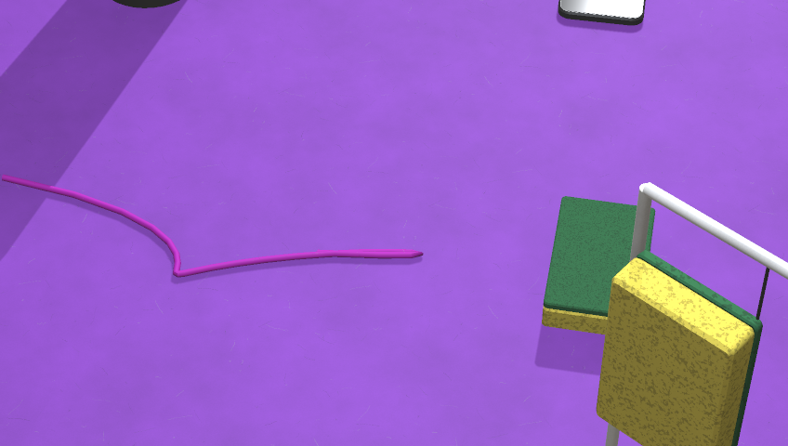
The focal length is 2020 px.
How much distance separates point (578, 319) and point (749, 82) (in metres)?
0.295

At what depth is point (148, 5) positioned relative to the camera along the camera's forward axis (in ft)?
5.368

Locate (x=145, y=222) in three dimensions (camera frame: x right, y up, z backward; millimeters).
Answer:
(-181, 0, -1472)

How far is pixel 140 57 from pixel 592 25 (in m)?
0.362

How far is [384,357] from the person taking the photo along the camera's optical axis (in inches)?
54.89

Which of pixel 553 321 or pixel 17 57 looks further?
pixel 17 57

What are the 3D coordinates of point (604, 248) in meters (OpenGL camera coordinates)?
(0.149, -0.018, -1.427)

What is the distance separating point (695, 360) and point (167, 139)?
26.09 inches

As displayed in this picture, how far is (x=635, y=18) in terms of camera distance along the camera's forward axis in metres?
1.619

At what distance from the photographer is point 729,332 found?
0.955 m

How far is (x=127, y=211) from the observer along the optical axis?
1.480 m

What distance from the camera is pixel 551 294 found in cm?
139.8

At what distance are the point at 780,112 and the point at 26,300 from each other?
589mm

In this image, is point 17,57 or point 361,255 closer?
point 361,255

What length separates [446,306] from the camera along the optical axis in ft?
4.676

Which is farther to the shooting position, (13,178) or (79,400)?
(13,178)

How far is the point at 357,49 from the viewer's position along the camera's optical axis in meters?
1.605
